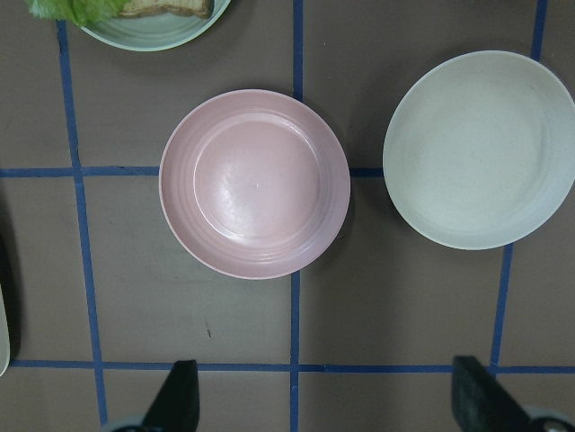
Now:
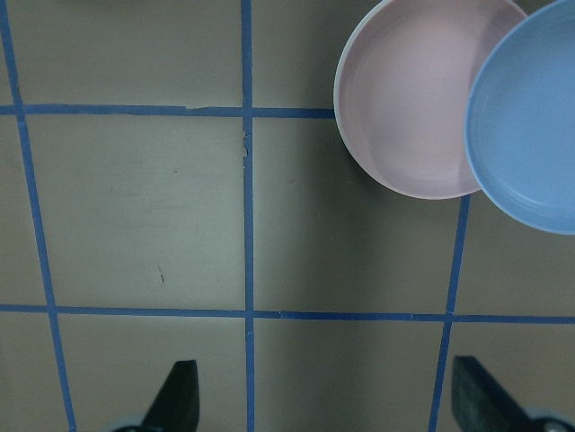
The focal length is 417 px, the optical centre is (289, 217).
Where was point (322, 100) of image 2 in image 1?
[366, 159]
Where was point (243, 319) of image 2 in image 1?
[287, 373]
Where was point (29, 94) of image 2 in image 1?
[87, 156]
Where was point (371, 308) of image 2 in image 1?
[416, 360]
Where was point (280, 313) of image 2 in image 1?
[325, 367]
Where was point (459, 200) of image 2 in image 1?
[502, 249]
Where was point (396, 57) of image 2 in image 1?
[437, 118]
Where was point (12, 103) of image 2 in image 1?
[70, 165]
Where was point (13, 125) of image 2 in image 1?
[71, 186]
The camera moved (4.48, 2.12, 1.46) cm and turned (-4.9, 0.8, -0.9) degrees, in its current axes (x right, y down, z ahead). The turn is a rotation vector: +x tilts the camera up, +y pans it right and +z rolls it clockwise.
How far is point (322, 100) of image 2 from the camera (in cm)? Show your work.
Same point in image 1: (366, 159)
Lens distortion: small
With the camera's turn undone = (366, 159) rotated by (4.9, -0.8, 0.9) degrees = (362, 124)
Shift in x = 362 - 322 = 40 px
Pixels from centre = 362 - 289 = 73 px
Depth = (focal length * move right - pixels from centre * move ahead) / shift = (417 * 4.48 - 73 * 1.46) / 40 = (1868.16 - 106.58) / 40 = 1761.58 / 40 = 44.0 cm
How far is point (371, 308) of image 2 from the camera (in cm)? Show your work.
Same point in image 1: (416, 360)
Lens distortion: small
With the camera's turn undone = (416, 360) rotated by (4.9, -0.8, 0.9) degrees = (405, 323)
Shift in x = 405 - 371 = 34 px
Pixels from centre = 405 - 289 = 116 px
Depth = (focal length * move right - pixels from centre * move ahead) / shift = (417 * 4.48 - 116 * 1.46) / 34 = (1868.16 - 169.36) / 34 = 1698.8 / 34 = 50.0 cm
